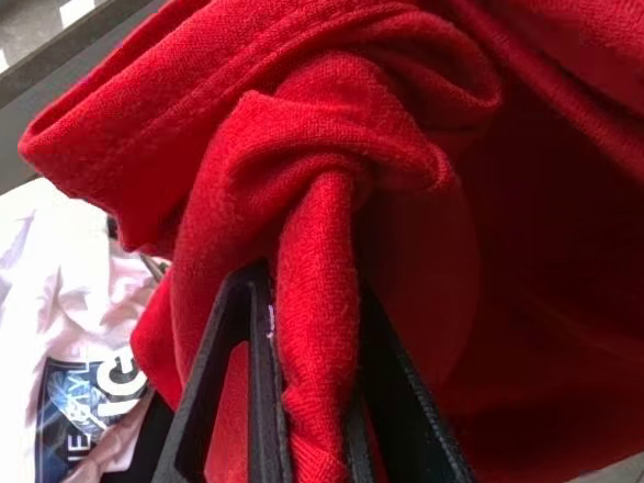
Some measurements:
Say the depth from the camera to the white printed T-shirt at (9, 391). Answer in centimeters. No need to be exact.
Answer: 53 cm
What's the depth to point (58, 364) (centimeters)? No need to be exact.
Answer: 55 cm
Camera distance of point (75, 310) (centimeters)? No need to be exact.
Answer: 56 cm
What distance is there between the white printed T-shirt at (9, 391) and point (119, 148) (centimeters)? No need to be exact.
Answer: 49 cm
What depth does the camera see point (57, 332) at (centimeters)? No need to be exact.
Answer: 56 cm
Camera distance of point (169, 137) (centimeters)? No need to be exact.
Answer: 11 cm
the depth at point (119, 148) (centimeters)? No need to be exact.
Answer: 12 cm
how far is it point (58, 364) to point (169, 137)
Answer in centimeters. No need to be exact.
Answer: 49 cm
